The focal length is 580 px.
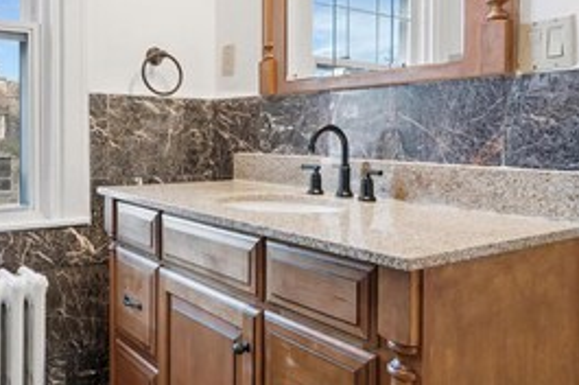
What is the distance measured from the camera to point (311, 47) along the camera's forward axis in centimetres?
199

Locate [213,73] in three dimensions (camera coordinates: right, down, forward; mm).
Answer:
(-332, -510, 2406)

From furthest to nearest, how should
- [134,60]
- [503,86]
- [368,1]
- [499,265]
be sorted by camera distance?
1. [134,60]
2. [368,1]
3. [503,86]
4. [499,265]

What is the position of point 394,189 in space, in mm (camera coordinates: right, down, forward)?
(289, -18, 1711)

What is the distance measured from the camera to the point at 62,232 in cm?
204

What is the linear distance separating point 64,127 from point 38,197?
0.90 feet

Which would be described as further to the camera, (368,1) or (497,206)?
(368,1)

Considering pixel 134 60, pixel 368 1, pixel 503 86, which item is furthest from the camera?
pixel 134 60

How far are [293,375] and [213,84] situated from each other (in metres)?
1.50

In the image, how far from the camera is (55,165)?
6.63 ft

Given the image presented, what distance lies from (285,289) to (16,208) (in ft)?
4.25

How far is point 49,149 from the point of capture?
2.02 meters

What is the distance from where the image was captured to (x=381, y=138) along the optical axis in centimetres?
178

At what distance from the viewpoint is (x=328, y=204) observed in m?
1.73

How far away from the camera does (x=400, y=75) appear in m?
1.69

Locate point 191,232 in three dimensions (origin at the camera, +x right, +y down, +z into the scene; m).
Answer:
(-0.26, 0.10, 1.48)

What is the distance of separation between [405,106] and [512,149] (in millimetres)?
352

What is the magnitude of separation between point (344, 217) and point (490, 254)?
1.38 feet

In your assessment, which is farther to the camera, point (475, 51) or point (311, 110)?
point (311, 110)

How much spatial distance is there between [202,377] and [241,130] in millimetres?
1090

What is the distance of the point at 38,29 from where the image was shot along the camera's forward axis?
198 centimetres

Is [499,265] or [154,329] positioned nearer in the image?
[499,265]

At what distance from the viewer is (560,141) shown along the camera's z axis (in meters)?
1.36
